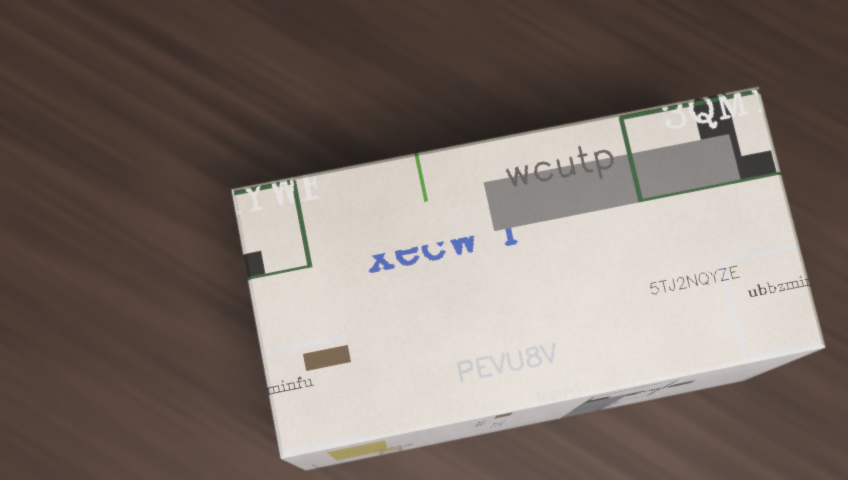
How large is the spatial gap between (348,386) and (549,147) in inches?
2.70

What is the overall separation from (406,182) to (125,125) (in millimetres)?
115

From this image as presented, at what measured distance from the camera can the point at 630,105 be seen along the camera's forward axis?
0.399 meters

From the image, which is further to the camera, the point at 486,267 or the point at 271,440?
the point at 271,440

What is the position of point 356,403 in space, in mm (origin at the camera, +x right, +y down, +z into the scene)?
(-14, 35, 305)

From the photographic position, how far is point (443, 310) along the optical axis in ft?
1.013

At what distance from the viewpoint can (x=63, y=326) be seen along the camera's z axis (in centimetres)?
38.5

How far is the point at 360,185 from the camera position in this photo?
314 millimetres

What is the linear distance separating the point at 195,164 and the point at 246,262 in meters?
0.091

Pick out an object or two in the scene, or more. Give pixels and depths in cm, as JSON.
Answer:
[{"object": "box", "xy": [524, 278], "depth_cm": 31.0}]

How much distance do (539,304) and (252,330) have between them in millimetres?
105

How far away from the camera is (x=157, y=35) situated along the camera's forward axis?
40.1 cm

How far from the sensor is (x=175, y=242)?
0.390m

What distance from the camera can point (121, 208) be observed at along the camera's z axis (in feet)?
1.285

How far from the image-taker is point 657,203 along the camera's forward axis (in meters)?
0.314

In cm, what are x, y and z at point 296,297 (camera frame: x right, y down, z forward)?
(-2.8, 1.2, 30.9)

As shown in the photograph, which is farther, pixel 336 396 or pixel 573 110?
pixel 573 110
